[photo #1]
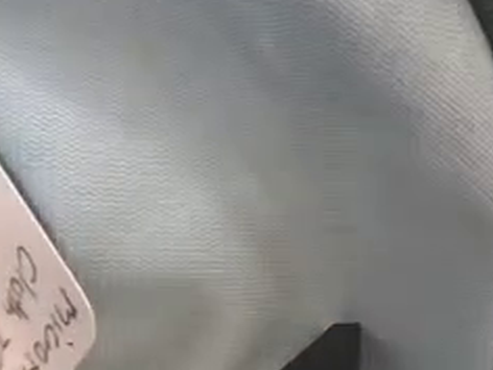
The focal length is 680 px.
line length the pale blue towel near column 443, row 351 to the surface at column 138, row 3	0.063 meters
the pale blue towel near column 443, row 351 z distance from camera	0.093 meters
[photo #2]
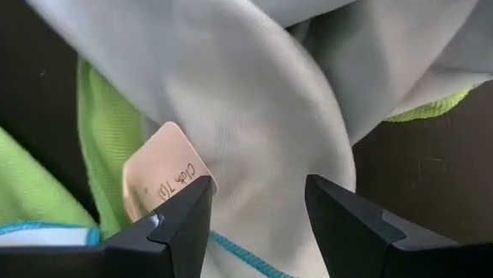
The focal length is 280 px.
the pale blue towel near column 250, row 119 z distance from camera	0.110 meters
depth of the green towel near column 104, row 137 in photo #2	0.145 meters
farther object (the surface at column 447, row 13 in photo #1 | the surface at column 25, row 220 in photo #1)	the surface at column 25, row 220 in photo #1
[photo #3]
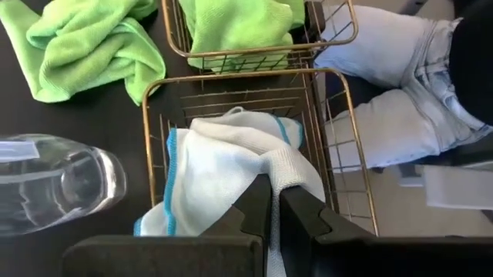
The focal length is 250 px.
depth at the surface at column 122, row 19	0.329 meters
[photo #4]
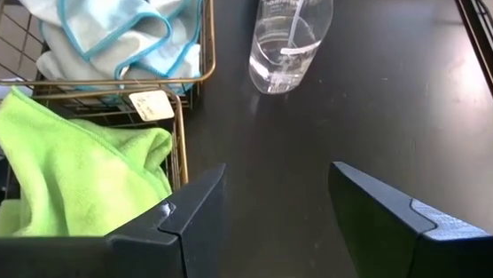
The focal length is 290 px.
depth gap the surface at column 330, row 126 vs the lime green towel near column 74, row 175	0.172 meters
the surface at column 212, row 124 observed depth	0.414 meters
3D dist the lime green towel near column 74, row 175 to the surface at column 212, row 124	0.195 meters
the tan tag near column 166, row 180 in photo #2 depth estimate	0.121 meters
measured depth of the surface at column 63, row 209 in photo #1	0.108 meters
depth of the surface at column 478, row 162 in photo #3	0.706 meters
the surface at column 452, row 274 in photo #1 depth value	0.089 meters
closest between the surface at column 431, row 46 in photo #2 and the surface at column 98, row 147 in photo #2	the surface at column 431, row 46 in photo #2
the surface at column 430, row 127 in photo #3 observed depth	0.650 meters
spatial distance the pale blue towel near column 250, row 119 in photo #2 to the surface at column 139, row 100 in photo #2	0.054 meters
